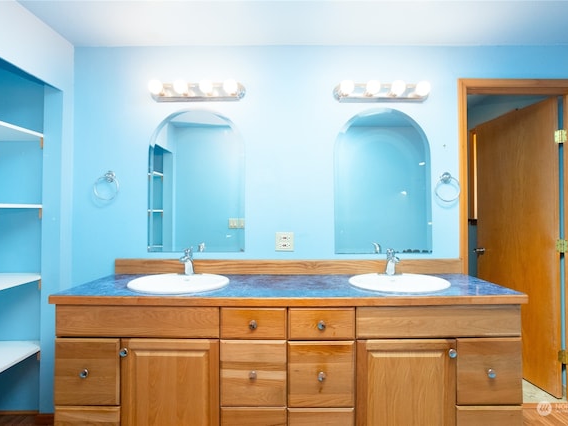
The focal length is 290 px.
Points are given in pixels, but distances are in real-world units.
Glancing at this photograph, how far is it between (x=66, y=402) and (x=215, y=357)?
64cm

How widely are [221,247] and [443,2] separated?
65.0 inches

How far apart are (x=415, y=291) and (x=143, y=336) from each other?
114 cm

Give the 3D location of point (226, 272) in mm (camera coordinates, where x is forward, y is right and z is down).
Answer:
(1630, -318, 330)

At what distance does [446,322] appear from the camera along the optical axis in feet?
3.84

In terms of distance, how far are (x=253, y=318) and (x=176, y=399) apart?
1.49ft

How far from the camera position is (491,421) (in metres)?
1.16

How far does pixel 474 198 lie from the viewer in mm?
2491

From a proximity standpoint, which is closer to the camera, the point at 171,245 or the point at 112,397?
the point at 112,397

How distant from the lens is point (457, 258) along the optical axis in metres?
1.62

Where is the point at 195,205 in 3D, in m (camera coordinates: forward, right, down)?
(1.73, -0.52, -0.04)

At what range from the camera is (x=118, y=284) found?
4.63 ft

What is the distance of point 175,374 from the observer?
1189mm

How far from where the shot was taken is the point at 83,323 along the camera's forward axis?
1210 millimetres

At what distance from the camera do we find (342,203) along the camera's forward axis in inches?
66.7

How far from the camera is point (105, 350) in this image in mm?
1198

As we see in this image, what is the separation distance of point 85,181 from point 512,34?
99.6 inches

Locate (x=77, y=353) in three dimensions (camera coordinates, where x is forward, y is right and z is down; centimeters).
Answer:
(120, -83, 57)

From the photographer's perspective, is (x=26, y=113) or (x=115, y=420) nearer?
(x=115, y=420)

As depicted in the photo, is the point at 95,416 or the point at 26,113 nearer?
the point at 95,416

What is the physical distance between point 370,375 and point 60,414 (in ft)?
4.15
